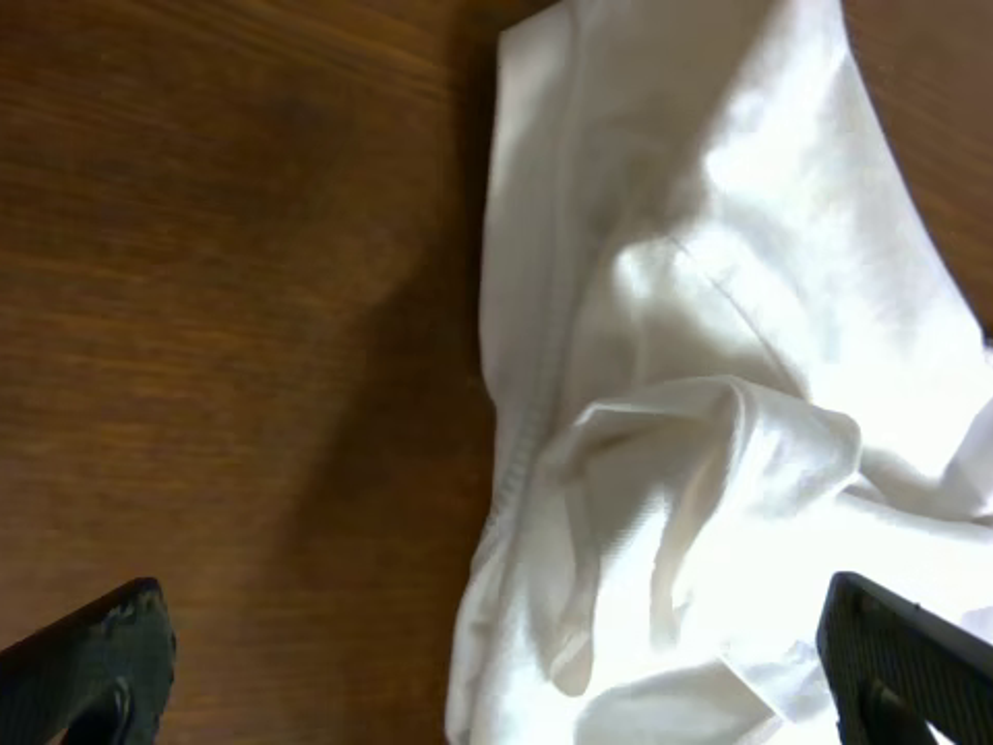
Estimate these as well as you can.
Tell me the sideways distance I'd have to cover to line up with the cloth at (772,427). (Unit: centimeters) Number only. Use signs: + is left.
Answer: -5.1
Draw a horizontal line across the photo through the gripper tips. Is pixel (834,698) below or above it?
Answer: below
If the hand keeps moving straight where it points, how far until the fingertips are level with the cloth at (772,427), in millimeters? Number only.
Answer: 37
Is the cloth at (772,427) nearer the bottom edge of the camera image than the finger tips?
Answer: no
